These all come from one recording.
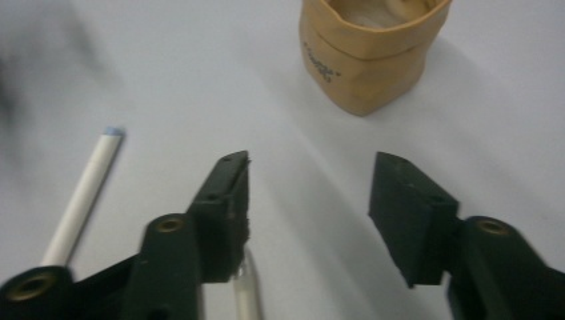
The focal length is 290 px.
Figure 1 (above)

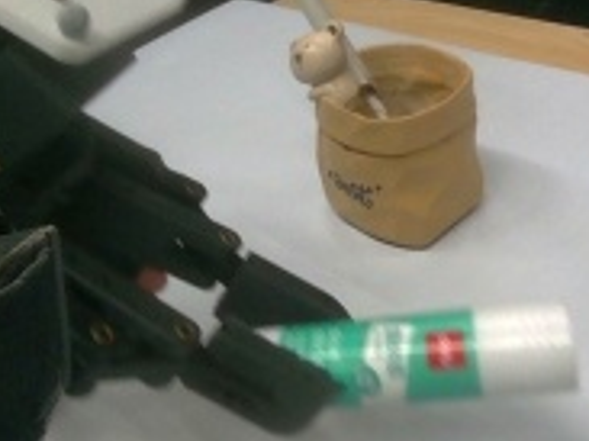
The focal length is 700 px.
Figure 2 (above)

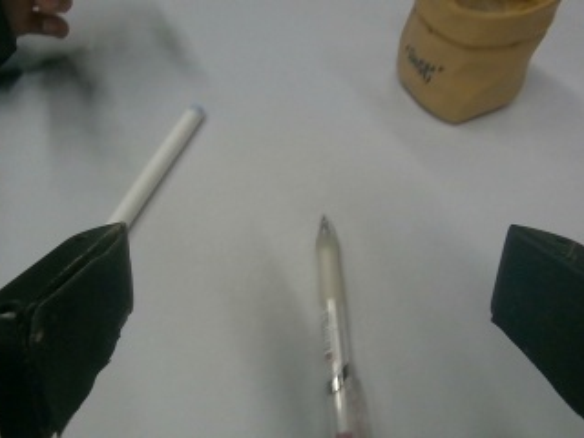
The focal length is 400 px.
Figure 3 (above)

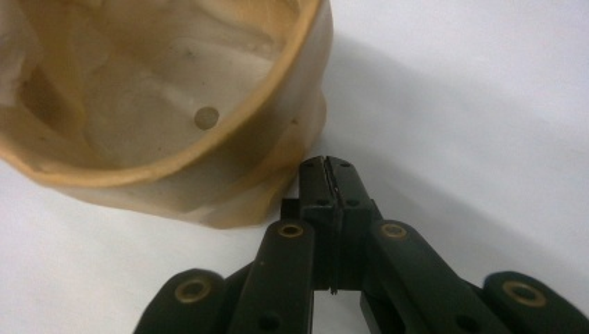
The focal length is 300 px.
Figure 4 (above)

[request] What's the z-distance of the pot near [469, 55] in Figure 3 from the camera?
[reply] Somewhere near 23.0 cm.
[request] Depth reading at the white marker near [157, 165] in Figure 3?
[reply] Estimated at 25.8 cm.
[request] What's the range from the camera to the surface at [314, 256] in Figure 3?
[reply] The surface at [314, 256] in Figure 3 sits about 22.3 cm away.
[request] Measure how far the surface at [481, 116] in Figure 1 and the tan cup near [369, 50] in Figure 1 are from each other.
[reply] Roughly 10.2 cm.
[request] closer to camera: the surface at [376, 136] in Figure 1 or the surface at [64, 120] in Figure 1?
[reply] I'd say the surface at [376, 136] in Figure 1.
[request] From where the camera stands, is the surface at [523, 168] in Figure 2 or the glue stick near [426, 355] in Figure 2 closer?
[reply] The glue stick near [426, 355] in Figure 2, I think.
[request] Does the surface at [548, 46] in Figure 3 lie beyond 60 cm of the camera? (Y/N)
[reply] N
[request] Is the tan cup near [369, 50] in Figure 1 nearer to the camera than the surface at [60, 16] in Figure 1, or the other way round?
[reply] Pretty sure it's the tan cup near [369, 50] in Figure 1.
